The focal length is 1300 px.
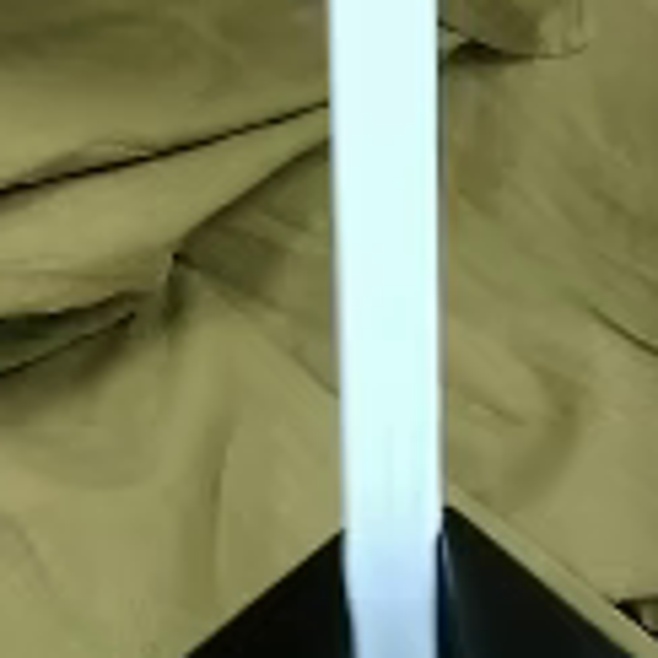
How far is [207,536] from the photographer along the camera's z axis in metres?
0.31

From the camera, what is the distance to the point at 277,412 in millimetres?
328

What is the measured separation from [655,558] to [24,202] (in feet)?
0.59

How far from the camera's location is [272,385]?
33.1 centimetres

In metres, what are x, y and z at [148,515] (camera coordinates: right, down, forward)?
(-0.042, 0.044, 0.305)

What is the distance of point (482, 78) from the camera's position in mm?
371

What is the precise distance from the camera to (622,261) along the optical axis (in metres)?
0.36

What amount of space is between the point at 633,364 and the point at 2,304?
0.553 ft

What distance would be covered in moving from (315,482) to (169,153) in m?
0.09

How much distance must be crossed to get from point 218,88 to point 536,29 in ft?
0.33

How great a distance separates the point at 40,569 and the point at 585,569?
13.5cm

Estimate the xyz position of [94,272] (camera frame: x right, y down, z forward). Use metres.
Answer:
(-0.054, -0.013, 0.303)

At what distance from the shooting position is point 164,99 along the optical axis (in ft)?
1.07

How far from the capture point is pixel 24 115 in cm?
30.9

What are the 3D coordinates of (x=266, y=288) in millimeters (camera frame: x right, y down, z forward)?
(-16, -11, 344)

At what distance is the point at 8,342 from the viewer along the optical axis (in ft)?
1.02

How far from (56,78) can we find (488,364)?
0.437 ft

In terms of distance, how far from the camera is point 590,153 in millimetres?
370
